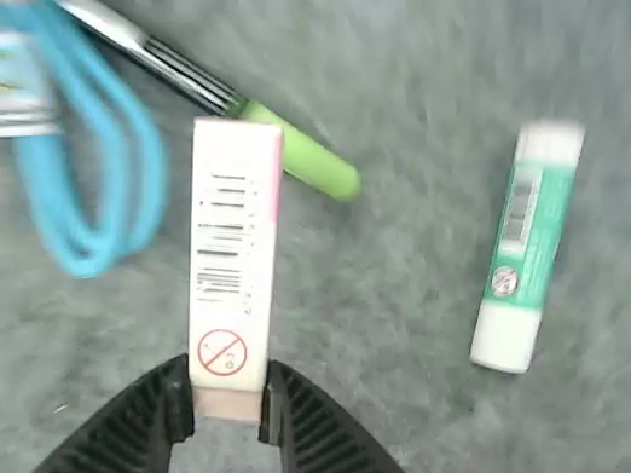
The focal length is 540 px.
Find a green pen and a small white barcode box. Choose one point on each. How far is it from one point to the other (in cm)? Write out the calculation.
Green pen: at (308, 160), depth: about 17.6 cm
Small white barcode box: at (236, 154), depth: about 10.8 cm
Offset in the image plane: about 2.5 cm
Depth offset = 17.6 - 10.8 = 6.8 cm
Straight-line distance = sqrt(offset in the image plane^2 + depth offset^2) = sqrt(2.5^2 + 6.8^2) = 7.2 cm
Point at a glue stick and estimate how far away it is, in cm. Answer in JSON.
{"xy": [548, 150], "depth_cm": 18.0}
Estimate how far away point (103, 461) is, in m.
0.095
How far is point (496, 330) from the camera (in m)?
0.192
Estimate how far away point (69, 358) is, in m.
0.189
